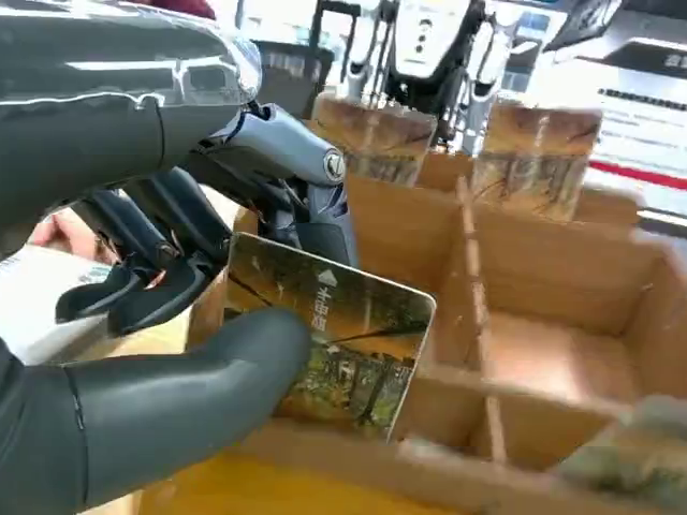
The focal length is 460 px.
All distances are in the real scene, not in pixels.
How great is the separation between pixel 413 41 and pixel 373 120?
1966mm

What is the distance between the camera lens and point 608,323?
0.258m

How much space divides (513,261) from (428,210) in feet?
0.172

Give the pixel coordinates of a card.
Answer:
(333, 338)

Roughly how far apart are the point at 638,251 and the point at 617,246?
0.010 m

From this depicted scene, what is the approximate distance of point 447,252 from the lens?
0.853 ft

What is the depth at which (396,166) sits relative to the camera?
0.248m

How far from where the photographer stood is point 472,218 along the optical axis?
244 mm

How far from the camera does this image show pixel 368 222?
0.260 metres

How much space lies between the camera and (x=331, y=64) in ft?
3.724

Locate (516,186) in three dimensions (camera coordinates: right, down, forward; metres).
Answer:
(0.096, -0.040, 0.264)

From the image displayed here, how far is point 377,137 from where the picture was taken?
24.4cm

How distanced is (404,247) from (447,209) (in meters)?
0.031

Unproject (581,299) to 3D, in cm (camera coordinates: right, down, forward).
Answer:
(12.7, 2.3, 25.6)

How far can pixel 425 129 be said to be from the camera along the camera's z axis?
238 mm
